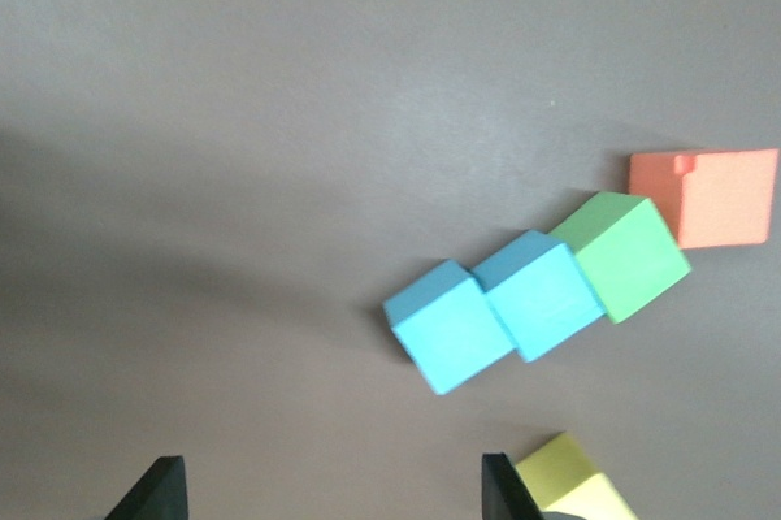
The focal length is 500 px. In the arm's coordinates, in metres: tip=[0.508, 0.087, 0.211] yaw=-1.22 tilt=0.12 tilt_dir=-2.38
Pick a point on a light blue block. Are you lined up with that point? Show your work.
Light blue block: at (445, 321)
Where the gripper would land: (336, 293)
Offset right in the image ≈ 0.069 m
Offset up in the image ≈ -0.005 m
Image right, in the arm's axes = (cos(yaw), sin(yaw)) = (cos(-1.22), sin(-1.22)) = (0.344, -0.939)
Image up, in the arm's axes = (-sin(yaw), cos(yaw)) = (0.939, 0.344)
Move = offset right × image right + offset up × image up = 0.069 × (0.344, -0.939) + (-0.005) × (0.939, 0.344) = (0.019, -0.067) m
Target = tip + move = (0.508, 0.087) + (0.019, -0.067) = (0.527, 0.020) m
Distance to move = √(0.019² + (-0.067)²) = 0.070 m
Lined up (within 0.02 m)? 0.070 ≥ 0.02, so no
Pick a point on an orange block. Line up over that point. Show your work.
Orange block: at (710, 194)
Where the gripper would land: (336, 293)
Offset right in the image ≈ 0.236 m
Offset up in the image ≈ 0.074 m
Image right, in the arm's axes = (cos(yaw), sin(yaw)) = (cos(-1.22), sin(-1.22)) = (0.344, -0.939)
Image up, in the arm's axes = (-sin(yaw), cos(yaw)) = (0.939, 0.344)
Move = offset right × image right + offset up × image up = 0.236 × (0.344, -0.939) + 0.074 × (0.939, 0.344) = (0.151, -0.196) m
Target = tip + move = (0.508, 0.087) + (0.151, -0.196) = (0.659, -0.109) m
Distance to move = √(0.151² + (-0.196)²) = 0.247 m
Lined up before the move (within 0.02 m)? 0.247 ≥ 0.02, so no
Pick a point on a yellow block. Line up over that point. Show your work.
Yellow block: at (563, 480)
Where the gripper would land: (336, 293)
Offset right in the image ≈ 0.165 m
Offset up in the image ≈ -0.136 m
Image right, in the arm's axes = (cos(yaw), sin(yaw)) = (cos(-1.22), sin(-1.22)) = (0.344, -0.939)
Image up, in the arm's axes = (-sin(yaw), cos(yaw)) = (0.939, 0.344)
Move = offset right × image right + offset up × image up = 0.165 × (0.344, -0.939) + (-0.136) × (0.939, 0.344) = (-0.071, -0.202) m
Target = tip + move = (0.508, 0.087) + (-0.071, -0.202) = (0.437, -0.115) m
Distance to move = √((-0.071)² + (-0.202)²) = 0.214 m
Lined up before the move (within 0.02 m)? 0.214 ≥ 0.02, so no
